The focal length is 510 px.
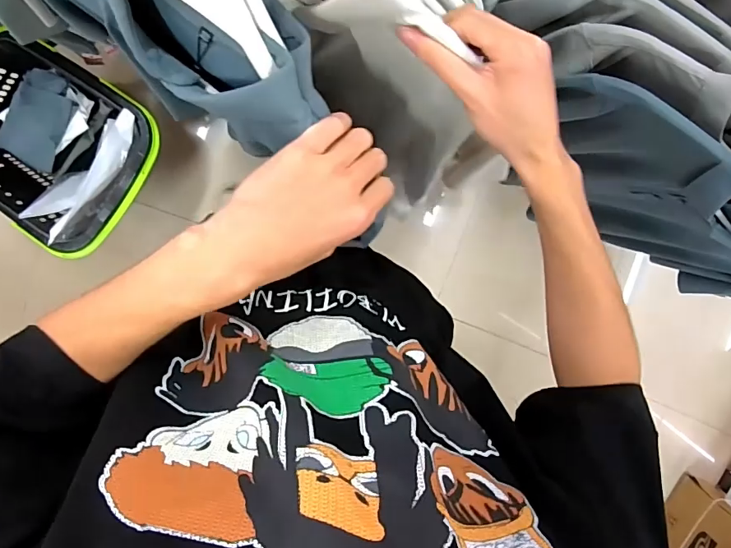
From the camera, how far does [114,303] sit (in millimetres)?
297

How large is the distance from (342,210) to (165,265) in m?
0.123

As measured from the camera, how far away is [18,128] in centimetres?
97.1

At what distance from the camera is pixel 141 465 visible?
0.237m

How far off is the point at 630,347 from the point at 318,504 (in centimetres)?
29.8

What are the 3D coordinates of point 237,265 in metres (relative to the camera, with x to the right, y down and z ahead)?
(-0.080, -0.005, 0.311)

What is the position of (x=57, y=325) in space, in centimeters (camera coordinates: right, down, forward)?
(-20.5, 3.4, 29.4)

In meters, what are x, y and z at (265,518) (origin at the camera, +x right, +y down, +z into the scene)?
(-0.042, 0.113, 0.211)

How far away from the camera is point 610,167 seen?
591 mm

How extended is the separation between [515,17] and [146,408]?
0.588 metres

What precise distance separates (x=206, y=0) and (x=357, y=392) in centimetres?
26.7

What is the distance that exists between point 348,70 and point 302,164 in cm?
16.8

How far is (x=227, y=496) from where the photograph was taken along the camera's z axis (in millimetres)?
225

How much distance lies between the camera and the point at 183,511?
210mm

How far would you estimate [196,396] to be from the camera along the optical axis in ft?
1.062

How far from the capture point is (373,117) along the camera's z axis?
1.716 feet

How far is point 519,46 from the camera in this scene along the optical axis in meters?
0.302

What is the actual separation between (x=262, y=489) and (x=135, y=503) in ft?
0.208
